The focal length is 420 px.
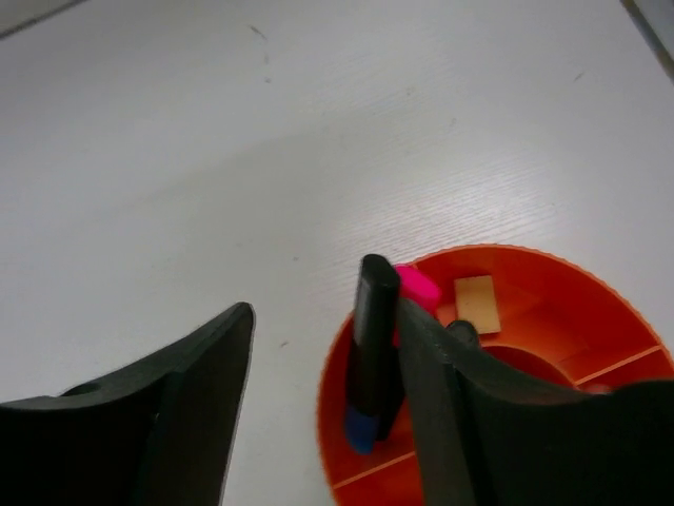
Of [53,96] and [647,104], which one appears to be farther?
[53,96]

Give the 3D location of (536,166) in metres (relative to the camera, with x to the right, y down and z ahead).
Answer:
(0.135, -0.061, 0.283)

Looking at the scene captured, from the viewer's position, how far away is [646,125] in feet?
0.902

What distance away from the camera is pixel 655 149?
271mm

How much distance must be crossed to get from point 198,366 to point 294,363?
19.9 cm

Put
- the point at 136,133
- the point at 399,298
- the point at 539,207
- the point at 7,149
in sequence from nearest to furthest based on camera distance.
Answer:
1. the point at 399,298
2. the point at 539,207
3. the point at 136,133
4. the point at 7,149

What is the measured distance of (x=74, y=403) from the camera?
62 mm

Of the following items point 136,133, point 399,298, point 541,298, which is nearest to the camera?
point 399,298

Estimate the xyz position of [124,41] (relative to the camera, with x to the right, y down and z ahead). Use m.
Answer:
(-0.199, -0.198, 0.381)

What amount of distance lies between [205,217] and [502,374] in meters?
0.283

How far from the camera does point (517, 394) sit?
0.216 ft

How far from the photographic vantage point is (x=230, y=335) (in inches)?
4.64

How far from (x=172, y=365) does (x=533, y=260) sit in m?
0.157

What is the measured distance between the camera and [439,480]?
89 millimetres

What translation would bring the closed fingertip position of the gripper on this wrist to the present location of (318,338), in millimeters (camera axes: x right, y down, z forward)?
(-9, 38, 137)

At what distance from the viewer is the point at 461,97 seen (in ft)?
1.000

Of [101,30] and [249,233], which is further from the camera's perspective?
[101,30]

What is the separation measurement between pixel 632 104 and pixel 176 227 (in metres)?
0.341

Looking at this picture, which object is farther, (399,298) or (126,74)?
(126,74)

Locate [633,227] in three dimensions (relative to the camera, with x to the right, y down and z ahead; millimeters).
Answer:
(188, -18, 262)

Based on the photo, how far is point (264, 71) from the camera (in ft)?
1.126

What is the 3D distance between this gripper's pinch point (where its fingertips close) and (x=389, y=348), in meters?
0.042

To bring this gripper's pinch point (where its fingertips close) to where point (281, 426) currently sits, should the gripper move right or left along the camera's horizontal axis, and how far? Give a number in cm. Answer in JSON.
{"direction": "left", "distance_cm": 3.3}

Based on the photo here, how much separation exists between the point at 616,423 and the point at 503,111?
0.300 m

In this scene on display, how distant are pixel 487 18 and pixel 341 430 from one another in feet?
1.018

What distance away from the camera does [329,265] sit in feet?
0.972

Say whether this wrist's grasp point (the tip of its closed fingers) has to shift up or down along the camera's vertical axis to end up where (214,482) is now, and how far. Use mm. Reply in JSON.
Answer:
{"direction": "down", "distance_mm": 38}
